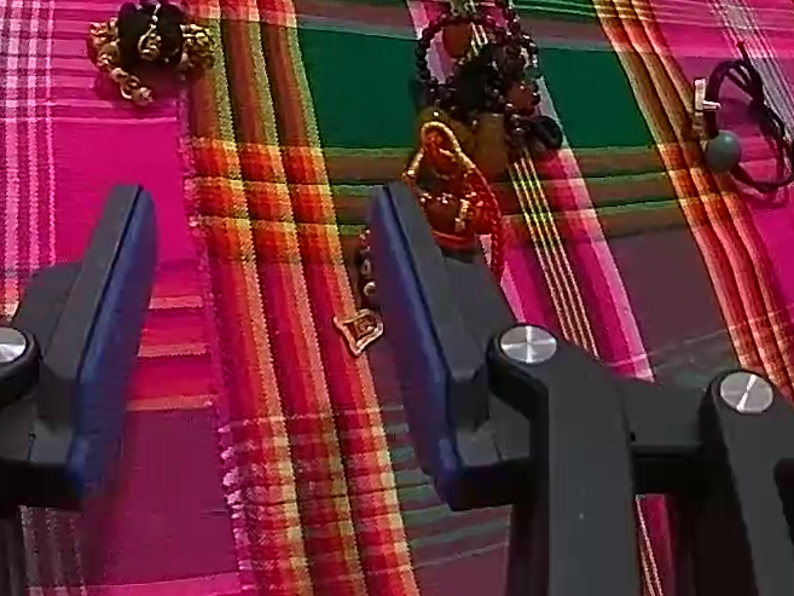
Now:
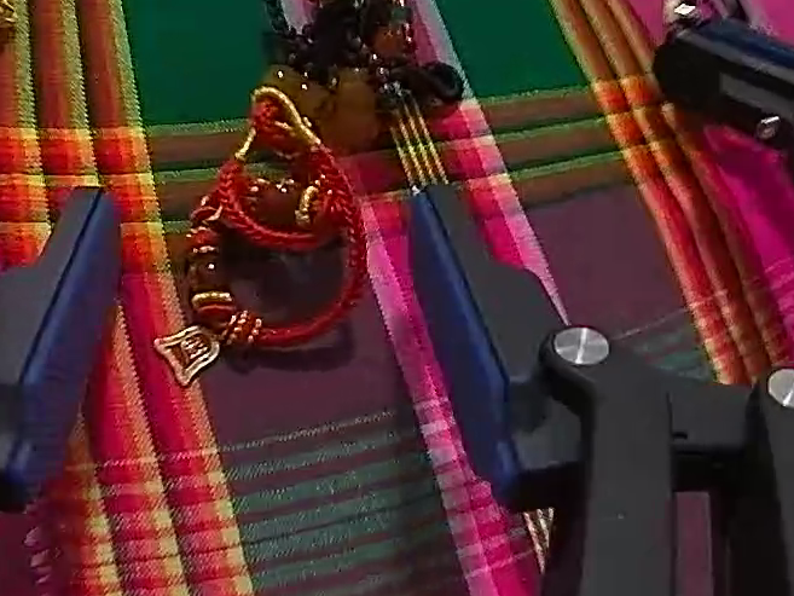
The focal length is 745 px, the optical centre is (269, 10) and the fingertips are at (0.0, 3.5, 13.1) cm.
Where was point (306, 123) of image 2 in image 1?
[463, 152]
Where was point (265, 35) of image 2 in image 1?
[412, 83]
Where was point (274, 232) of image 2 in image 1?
[441, 234]
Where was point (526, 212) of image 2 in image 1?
[607, 241]
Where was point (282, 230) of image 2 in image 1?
[445, 232]
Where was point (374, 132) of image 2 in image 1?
[504, 166]
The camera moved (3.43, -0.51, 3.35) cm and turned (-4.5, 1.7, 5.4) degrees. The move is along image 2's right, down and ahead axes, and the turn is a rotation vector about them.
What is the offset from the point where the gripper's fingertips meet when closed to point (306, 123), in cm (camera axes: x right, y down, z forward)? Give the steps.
In image 1: (463, 152)
Lens distortion: small
With the camera's turn undone = (463, 152) rotated by (4.5, -1.7, -5.4) degrees = (447, 74)
Disparity in x = 447 - 306 = 141 px
Pixels from centre = 447 - 269 = 178 px
Depth = (focal length * move right - pixels from centre * move ahead) / disparity = (745 * 3.43 - 178 * 3.35) / 141 = (2555.35 - 596.3) / 141 = 1959.05 / 141 = 13.9 cm
Right of the camera = (x - centre x) * depth / focal length = (306 - 269) * 13.9 / 745 = 0.7 cm
Down from the camera = (y - centre y) * depth / focal length = (123 - 10) * 13.9 / 745 = 2.1 cm
Offset = (right, down, depth) - fingertips = (0.7, 2.1, 13.9) - (0.0, 3.5, 13.1) = (0.7, -1.4, 0.8) cm
Between the fingers? maybe
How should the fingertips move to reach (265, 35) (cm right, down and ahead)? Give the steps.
In image 1: (412, 83)
Lens distortion: small
With the camera's turn undone = (412, 83) rotated by (4.5, -1.7, -5.4) degrees = (392, 12)
Disparity in x = 392 - 265 = 127 px
Pixels from centre = 392 - 269 = 123 px
Depth = (focal length * move right - pixels from centre * move ahead) / disparity = (745 * 3.43 - 123 * 3.35) / 127 = (2555.35 - 412.05) / 127 = 2143.3 / 127 = 16.9 cm
Right of the camera = (x - centre x) * depth / focal length = (265 - 269) * 16.9 / 745 = -0.1 cm
Down from the camera = (y - centre y) * depth / focal length = (35 - 10) * 16.9 / 745 = 0.6 cm
Offset = (right, down, depth) - fingertips = (-0.1, 0.6, 16.9) - (0.0, 3.5, 13.1) = (-0.1, -2.9, 3.8) cm
Between the fingers? no
